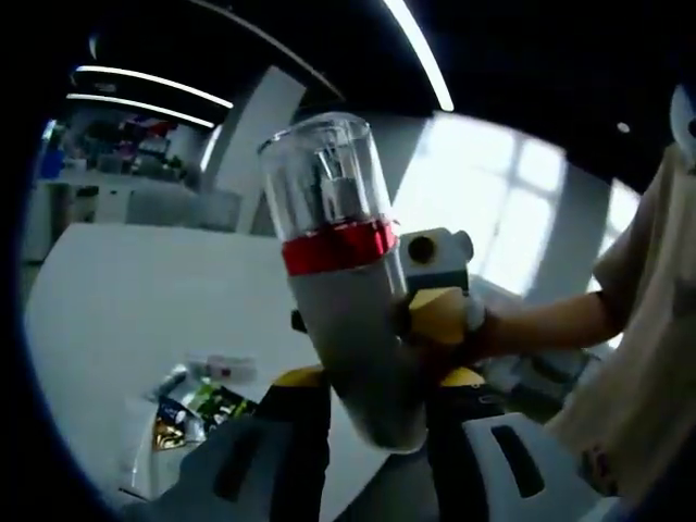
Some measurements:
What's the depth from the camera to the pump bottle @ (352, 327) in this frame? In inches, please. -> About 3.3 inches.
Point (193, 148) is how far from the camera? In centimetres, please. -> Approximately 326.8 centimetres.
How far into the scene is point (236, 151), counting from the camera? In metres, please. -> 2.044 metres, roughly.
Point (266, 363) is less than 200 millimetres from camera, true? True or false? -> false
